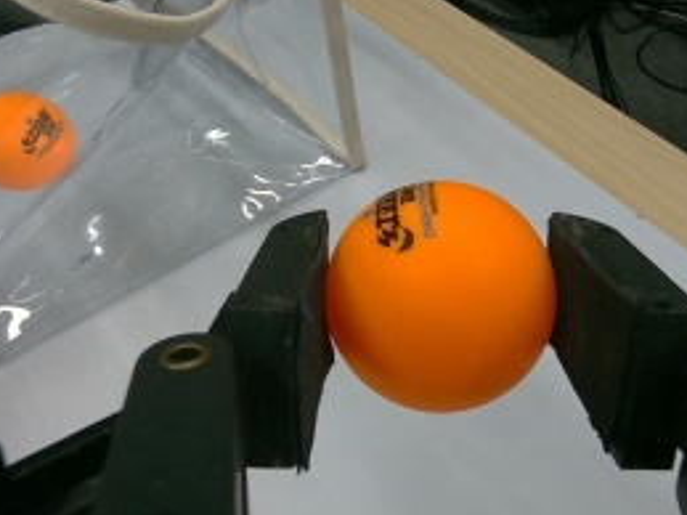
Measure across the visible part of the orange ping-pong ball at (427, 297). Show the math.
Actual size ≈ 3.5 cm
Endpoints: (327, 297), (555, 297)
Size in pixels = 555 − 327 = 228 px
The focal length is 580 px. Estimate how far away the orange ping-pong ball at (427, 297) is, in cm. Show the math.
Distance = focal length × actual size ÷ size in pixels = 580 × 3.5 ÷ 228 = 8.9 cm
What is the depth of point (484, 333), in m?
0.082
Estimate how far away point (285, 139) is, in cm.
37.2
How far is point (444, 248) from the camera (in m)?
0.084
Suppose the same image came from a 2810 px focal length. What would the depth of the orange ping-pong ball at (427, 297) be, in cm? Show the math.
Distance = focal length × actual size ÷ size in pixels = 2810 × 3.5 ÷ 228 = 43.1 cm
